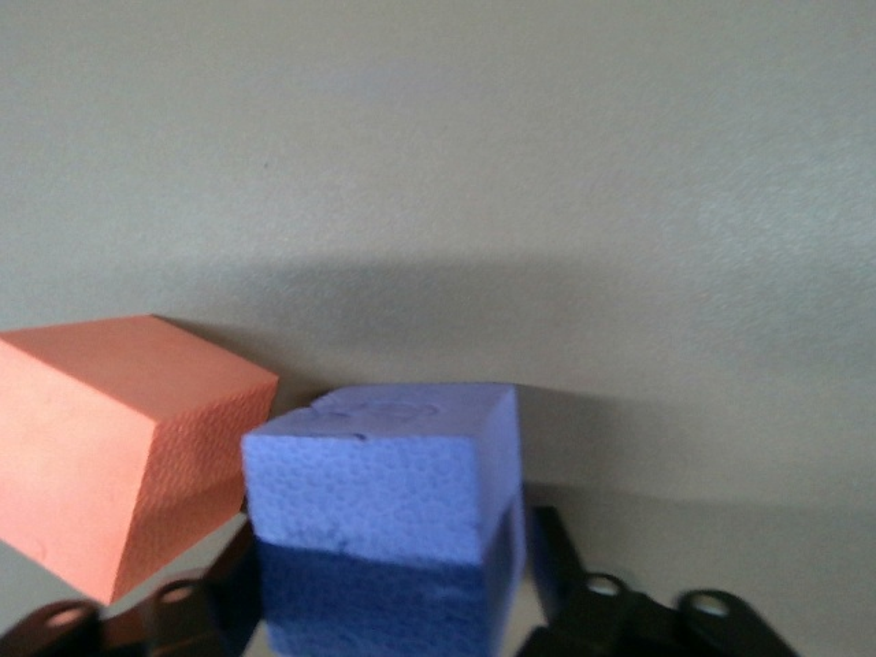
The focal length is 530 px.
The three-part move needed to put the fingertips on the orange cube at <122, 438> is 2.9 inches left, 1.3 inches up and 0.8 inches back.
